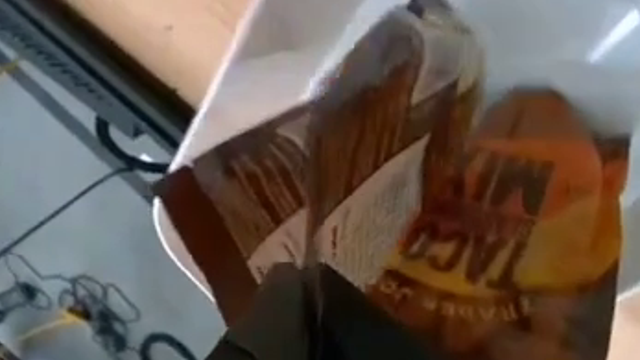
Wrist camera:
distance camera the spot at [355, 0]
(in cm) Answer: About 24.0 centimeters from the camera.
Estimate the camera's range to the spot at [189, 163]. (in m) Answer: About 0.173 meters.
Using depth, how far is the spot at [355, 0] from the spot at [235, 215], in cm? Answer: Close to 10.9 centimeters.
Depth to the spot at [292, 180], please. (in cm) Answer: Maybe 20.1 centimeters.
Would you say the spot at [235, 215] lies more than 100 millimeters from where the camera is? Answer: yes
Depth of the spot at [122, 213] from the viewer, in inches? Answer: The spot at [122, 213] sits about 73.9 inches away.
